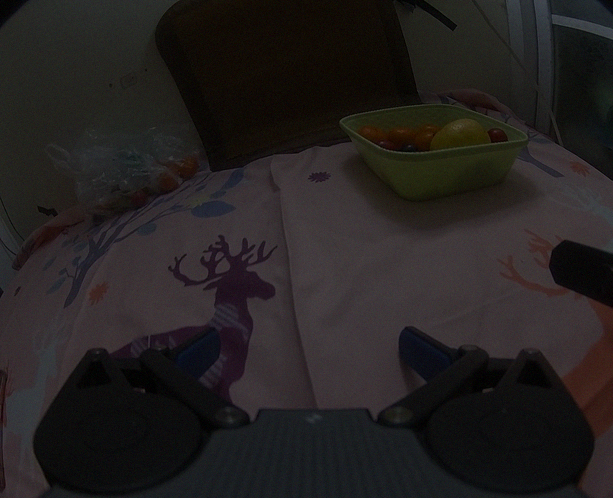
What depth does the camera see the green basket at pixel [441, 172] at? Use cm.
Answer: Close to 21.0 centimetres.
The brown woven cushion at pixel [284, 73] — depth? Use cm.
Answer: It's 37.8 centimetres away.
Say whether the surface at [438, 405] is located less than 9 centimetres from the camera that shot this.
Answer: yes
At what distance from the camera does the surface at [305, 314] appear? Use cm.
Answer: 16.8 centimetres or so.
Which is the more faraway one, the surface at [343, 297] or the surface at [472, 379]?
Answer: The surface at [343, 297].
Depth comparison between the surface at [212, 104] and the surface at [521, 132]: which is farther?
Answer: The surface at [212, 104] is the more distant one.
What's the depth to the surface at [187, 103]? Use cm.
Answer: Somewhere near 39.3 centimetres.
